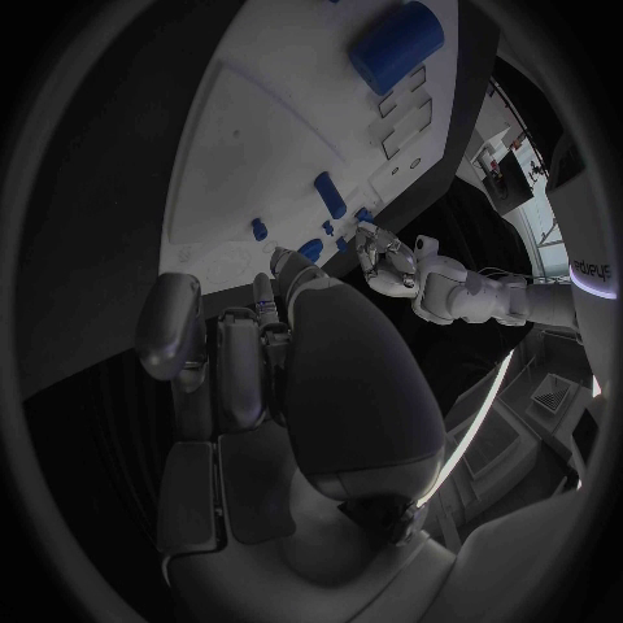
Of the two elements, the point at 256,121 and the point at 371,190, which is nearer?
the point at 256,121

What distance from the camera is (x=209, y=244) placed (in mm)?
158

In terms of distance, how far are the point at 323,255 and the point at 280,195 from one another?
27.2 centimetres

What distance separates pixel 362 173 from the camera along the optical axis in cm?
19.9

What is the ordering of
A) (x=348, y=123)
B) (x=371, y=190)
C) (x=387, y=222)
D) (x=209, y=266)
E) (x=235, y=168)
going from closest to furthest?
(x=235, y=168), (x=348, y=123), (x=209, y=266), (x=371, y=190), (x=387, y=222)

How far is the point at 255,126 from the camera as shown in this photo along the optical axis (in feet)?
0.260

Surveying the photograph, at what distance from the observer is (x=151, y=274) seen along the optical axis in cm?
13.7

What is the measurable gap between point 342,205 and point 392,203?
29.6cm

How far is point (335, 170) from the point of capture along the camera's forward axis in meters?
0.151

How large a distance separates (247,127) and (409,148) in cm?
22.2

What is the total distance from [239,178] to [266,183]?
25mm

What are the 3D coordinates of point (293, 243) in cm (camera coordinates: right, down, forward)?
(-2.1, -8.6, 27.0)

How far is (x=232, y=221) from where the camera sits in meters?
0.135

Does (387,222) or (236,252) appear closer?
(236,252)

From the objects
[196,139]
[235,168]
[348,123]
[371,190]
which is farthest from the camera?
[371,190]

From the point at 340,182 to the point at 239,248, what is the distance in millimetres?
142

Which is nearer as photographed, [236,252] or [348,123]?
[348,123]

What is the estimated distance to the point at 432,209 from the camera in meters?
1.071

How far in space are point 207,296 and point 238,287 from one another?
58 millimetres

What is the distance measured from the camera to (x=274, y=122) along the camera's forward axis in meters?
0.084

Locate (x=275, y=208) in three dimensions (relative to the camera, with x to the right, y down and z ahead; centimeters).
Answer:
(-3.0, -7.9, 15.5)

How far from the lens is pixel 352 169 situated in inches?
7.20

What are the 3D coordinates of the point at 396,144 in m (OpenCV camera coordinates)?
(0.098, -0.146, 0.143)
